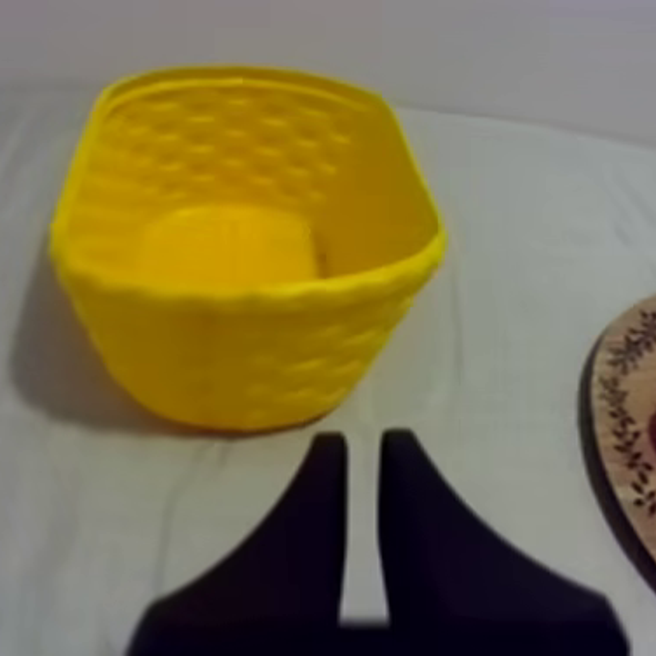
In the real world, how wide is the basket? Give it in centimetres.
18.3
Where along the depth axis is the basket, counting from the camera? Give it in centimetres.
46.9
